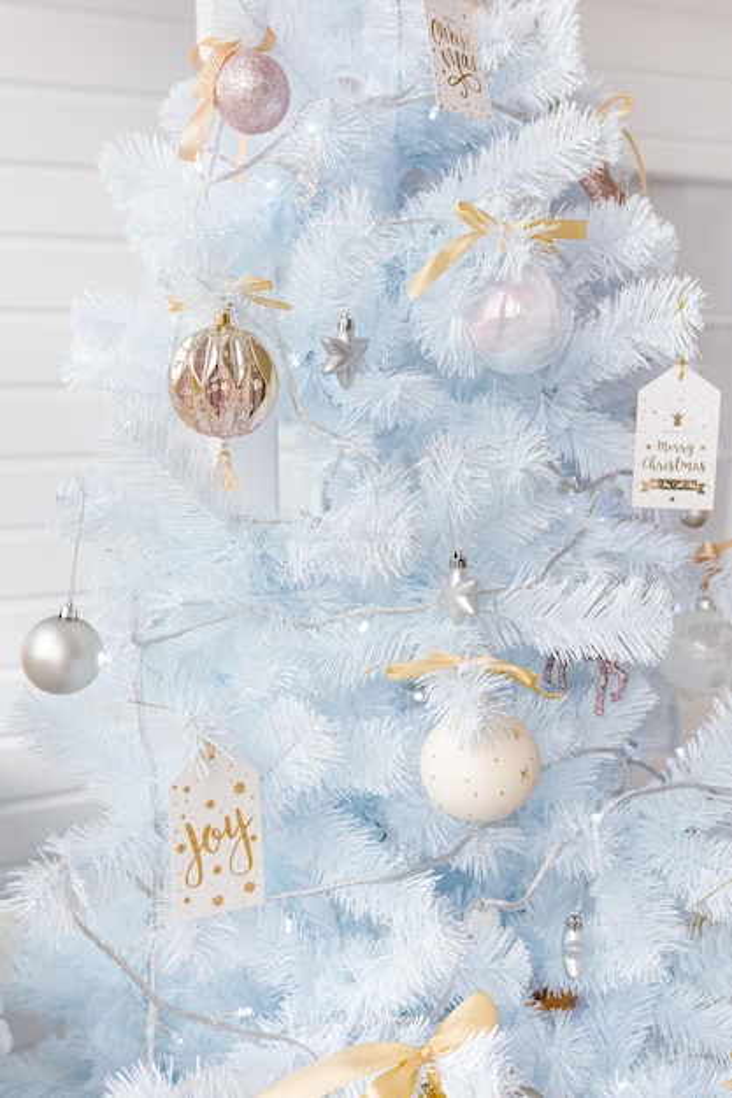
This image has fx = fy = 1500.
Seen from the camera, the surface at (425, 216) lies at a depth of 1069 millimetres.
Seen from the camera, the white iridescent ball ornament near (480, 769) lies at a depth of 980 millimetres.
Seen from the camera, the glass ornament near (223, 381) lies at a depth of 1006 millimetres.
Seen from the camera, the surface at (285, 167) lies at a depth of 1069 millimetres.
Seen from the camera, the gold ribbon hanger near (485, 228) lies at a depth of 1036 millimetres.
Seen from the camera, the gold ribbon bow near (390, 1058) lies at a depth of 926 millimetres.
